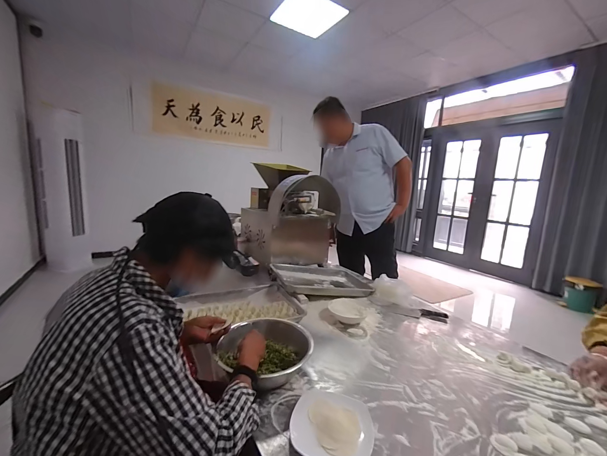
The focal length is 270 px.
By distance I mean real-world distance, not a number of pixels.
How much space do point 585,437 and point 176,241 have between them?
1.015m

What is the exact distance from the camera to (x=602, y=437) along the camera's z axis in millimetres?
617

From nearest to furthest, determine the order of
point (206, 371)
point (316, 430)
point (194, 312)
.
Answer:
point (316, 430), point (194, 312), point (206, 371)

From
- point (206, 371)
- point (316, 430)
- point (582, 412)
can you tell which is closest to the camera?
point (316, 430)

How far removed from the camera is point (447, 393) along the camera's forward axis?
732 mm

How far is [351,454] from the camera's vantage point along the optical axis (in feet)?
1.754

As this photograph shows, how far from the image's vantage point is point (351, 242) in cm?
195.7

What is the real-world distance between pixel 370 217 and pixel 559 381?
3.719 feet

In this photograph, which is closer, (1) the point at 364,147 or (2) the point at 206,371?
(2) the point at 206,371

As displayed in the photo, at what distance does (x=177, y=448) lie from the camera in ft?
1.290

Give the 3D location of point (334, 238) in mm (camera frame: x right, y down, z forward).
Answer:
(228, 79, 1964)

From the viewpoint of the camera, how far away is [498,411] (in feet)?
2.236

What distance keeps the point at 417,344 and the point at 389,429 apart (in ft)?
1.320

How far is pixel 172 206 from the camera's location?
0.544 m

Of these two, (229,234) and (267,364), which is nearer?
(229,234)

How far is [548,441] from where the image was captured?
59.8cm

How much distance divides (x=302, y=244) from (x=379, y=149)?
0.774 m

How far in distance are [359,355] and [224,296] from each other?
65.4 cm

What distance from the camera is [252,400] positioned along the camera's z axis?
0.524 meters

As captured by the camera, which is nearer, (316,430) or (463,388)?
(316,430)

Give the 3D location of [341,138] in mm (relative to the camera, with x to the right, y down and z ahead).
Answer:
(254, -592, 1765)

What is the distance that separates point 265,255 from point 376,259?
2.762 ft

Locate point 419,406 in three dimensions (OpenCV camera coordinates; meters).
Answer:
(0.295, 0.456, 0.679)
